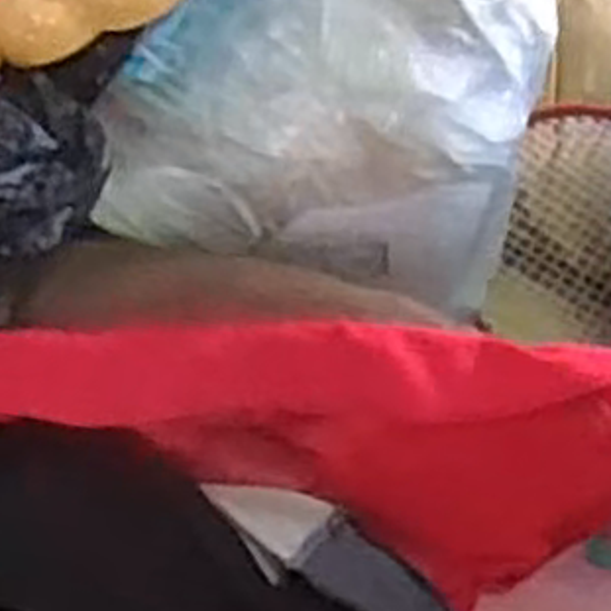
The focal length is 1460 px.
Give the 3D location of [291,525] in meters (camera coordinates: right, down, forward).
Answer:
(-0.007, 0.111, 0.731)

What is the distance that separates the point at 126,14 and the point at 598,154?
14.42 inches

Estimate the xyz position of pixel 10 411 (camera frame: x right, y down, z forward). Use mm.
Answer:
(-144, 52, 709)

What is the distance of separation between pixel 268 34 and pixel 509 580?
333mm

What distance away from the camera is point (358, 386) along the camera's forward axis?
68.5 cm

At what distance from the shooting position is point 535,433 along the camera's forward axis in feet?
2.294

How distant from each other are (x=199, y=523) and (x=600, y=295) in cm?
33.9

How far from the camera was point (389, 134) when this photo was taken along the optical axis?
0.745m

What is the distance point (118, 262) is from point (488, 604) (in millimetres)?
283

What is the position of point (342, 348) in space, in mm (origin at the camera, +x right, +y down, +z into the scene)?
(17, 20, 685)

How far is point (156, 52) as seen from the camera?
0.766 meters

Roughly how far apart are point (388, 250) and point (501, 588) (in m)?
0.203

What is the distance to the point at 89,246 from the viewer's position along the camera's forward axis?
0.745 m

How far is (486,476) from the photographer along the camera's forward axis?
0.715m

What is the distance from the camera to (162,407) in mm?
706

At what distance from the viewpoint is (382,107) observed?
74.1 centimetres

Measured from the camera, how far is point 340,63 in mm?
740

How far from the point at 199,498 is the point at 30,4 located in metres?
0.266
